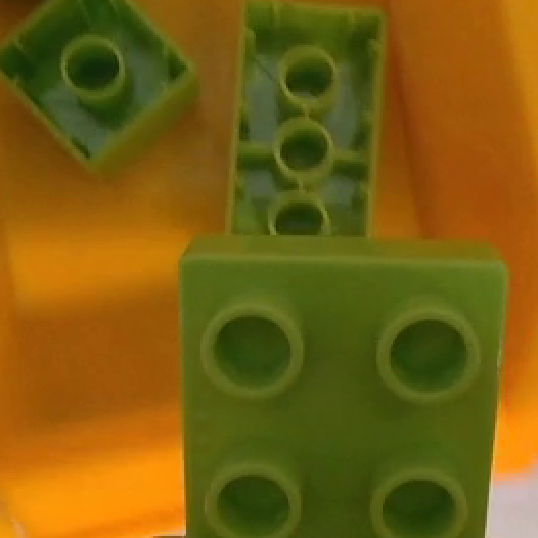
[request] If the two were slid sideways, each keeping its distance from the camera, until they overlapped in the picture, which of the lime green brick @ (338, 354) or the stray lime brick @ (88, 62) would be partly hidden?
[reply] the stray lime brick
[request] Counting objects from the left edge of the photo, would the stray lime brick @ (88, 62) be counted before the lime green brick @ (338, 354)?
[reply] yes
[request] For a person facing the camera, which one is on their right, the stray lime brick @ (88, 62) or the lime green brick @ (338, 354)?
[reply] the stray lime brick
